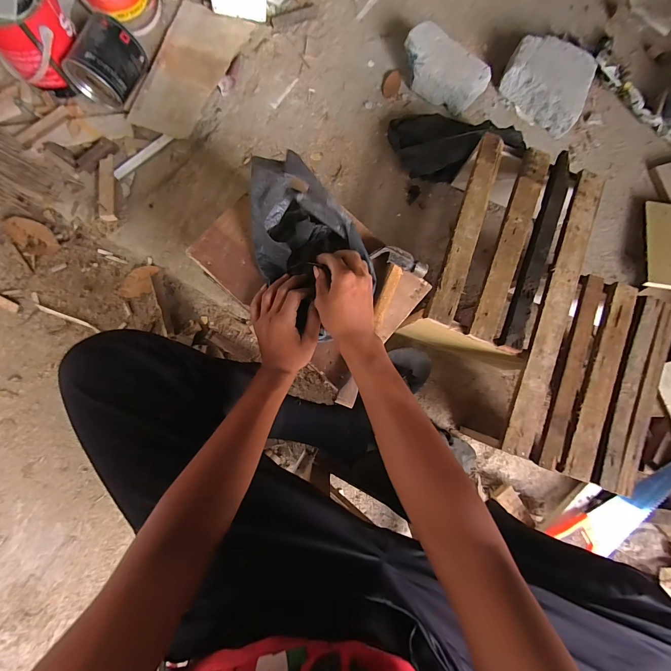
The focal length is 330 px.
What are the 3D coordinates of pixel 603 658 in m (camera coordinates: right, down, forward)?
(0.328, 0.394, 0.397)

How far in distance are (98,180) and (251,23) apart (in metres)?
0.52

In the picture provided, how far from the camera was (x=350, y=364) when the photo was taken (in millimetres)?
402

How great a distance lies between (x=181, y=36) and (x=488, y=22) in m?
0.75

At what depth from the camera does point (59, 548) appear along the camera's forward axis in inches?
25.60

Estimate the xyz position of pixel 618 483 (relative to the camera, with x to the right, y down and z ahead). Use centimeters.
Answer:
(49.5, 26.0, 57.0)

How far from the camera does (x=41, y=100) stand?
27.37 inches

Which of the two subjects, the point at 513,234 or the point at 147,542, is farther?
the point at 513,234

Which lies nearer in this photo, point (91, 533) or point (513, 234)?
point (513, 234)

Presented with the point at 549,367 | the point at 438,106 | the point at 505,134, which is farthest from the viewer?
the point at 438,106

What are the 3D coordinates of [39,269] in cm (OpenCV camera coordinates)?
(-63.6, -14.2, 70.0)

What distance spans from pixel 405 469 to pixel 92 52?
3.027ft

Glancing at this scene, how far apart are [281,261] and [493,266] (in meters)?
0.37

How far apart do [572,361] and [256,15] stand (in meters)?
1.03

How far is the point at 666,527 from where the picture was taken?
2.337 feet

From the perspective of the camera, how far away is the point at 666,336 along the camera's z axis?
0.59 m

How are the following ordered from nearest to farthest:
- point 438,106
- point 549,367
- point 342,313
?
point 342,313, point 549,367, point 438,106

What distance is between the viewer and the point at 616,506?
0.73 m

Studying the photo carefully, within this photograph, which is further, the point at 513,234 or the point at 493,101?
the point at 493,101

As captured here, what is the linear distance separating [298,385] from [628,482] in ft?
2.08

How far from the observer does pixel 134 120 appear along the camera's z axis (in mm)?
707

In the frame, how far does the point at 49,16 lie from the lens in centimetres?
59.0

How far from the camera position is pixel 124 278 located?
2.340 feet
